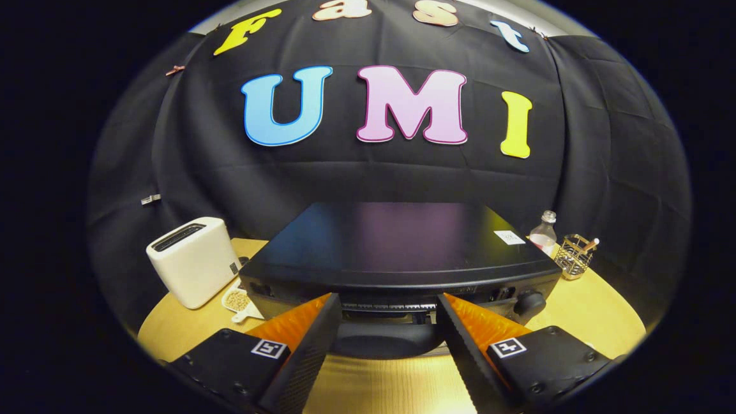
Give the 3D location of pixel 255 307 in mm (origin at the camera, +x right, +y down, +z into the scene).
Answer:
(-226, 217, 318)

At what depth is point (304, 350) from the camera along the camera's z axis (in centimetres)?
7.1

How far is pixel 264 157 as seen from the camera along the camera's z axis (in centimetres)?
64.3

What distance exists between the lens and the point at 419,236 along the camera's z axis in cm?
23.4

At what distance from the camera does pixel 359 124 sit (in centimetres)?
61.2

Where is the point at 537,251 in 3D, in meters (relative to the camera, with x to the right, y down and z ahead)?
(0.194, 0.057, 0.177)

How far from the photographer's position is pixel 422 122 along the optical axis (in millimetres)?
604

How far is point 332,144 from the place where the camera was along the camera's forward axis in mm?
634

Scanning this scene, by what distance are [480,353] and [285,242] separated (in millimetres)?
224

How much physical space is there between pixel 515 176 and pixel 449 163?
29.5cm

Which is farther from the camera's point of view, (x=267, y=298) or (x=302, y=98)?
(x=302, y=98)

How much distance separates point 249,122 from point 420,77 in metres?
0.606

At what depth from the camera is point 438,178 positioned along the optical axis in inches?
26.20

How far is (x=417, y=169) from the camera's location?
65.7 centimetres

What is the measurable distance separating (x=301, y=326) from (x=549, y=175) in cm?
101.8

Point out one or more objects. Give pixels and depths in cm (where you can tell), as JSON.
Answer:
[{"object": "wire basket", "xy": [575, 256]}, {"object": "black oven", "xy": [395, 249], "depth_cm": 20.9}, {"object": "bottle", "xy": [544, 232], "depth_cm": 30.5}, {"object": "white toaster", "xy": [192, 261]}, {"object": "dark handle", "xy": [385, 342]}, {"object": "wooden counter", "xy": [382, 391]}]

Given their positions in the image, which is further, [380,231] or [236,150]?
[236,150]

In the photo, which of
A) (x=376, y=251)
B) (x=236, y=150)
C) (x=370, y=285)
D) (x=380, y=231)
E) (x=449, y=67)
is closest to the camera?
(x=370, y=285)
